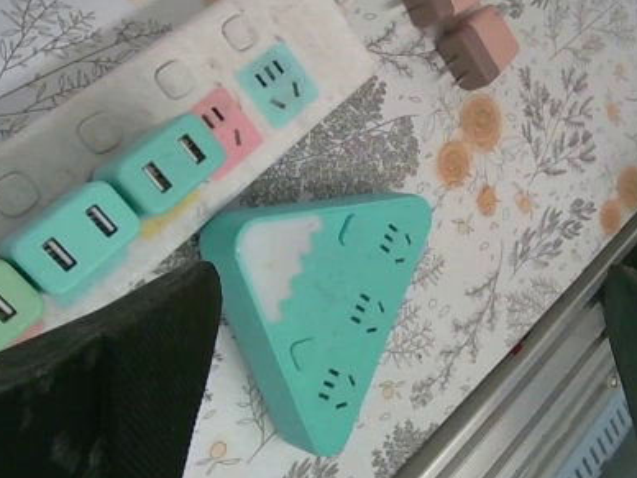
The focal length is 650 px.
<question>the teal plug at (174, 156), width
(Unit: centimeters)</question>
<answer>Looks like 2.8 cm.</answer>
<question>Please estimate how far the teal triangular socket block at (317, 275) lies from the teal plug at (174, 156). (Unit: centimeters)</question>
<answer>I get 10.1 cm.</answer>
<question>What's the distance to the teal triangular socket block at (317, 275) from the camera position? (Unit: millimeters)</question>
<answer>Close to 319 mm.</answer>
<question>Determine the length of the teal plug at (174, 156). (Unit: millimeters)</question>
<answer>41 mm or so.</answer>
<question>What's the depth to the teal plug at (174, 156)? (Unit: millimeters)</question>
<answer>The camera is 247 mm from the teal plug at (174, 156).</answer>
